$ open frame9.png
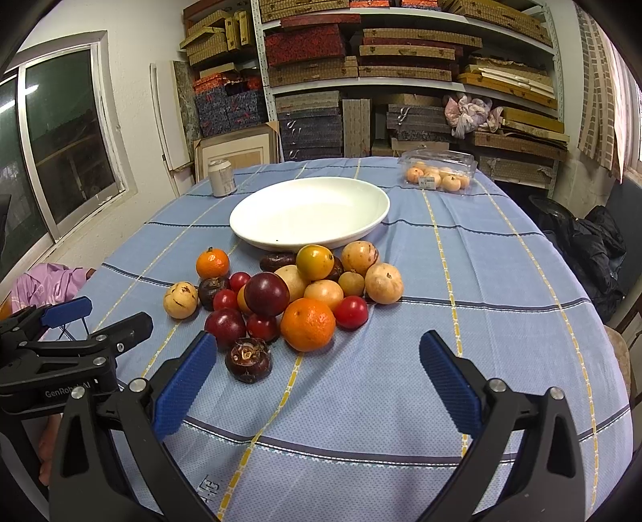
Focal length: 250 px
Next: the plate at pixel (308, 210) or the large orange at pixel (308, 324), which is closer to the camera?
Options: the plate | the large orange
the large orange
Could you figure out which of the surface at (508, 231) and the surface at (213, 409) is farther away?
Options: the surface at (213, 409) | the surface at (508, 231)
the surface at (508, 231)
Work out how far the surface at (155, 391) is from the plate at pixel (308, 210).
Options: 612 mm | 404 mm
404 mm
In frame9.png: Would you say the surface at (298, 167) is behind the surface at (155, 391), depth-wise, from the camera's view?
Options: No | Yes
Yes
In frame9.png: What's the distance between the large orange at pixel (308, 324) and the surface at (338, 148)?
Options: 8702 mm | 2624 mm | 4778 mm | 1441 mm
1441 mm
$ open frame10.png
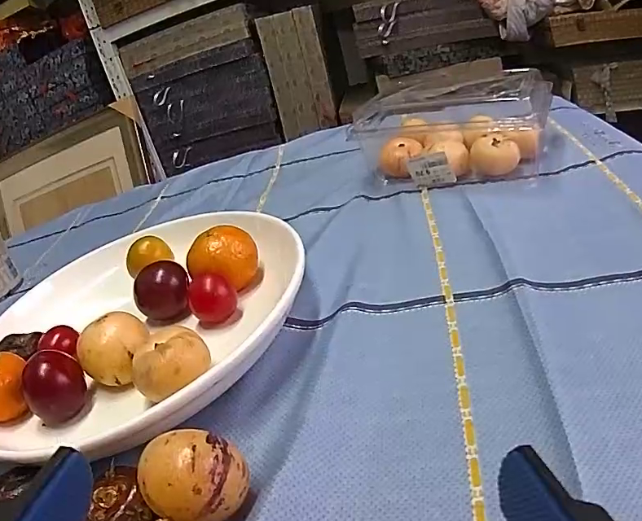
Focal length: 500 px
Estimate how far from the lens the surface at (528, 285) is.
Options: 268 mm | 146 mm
268 mm
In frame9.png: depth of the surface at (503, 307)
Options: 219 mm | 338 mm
219 mm
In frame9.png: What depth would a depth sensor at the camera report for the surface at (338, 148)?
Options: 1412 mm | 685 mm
1412 mm
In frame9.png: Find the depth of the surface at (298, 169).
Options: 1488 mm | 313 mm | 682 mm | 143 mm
682 mm
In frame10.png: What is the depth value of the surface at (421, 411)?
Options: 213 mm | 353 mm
213 mm
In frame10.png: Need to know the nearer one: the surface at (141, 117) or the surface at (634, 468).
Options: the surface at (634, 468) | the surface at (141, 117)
the surface at (634, 468)
